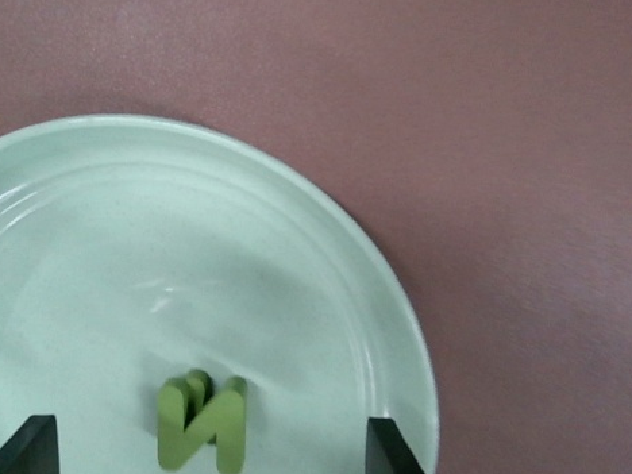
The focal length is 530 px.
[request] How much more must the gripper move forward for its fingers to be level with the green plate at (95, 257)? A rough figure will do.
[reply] 3 centimeters.
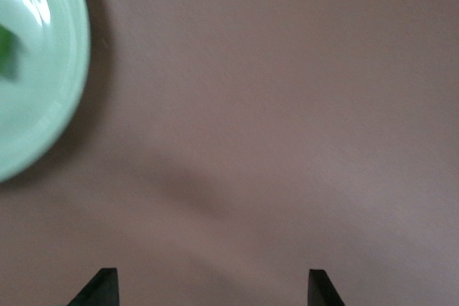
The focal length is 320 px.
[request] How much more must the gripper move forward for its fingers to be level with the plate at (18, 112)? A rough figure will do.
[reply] 7 centimeters.
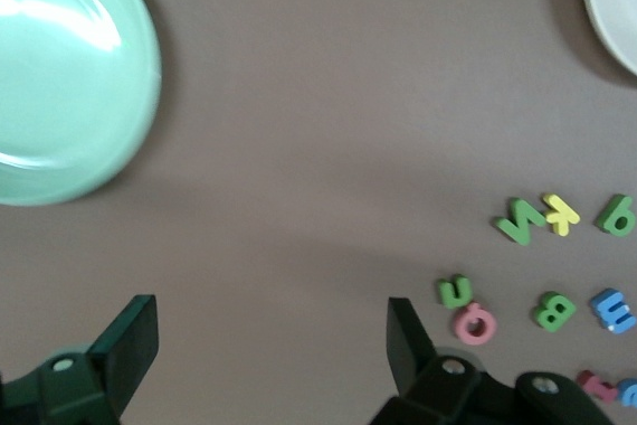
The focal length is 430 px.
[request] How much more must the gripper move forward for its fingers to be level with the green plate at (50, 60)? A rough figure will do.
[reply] 16 centimeters.
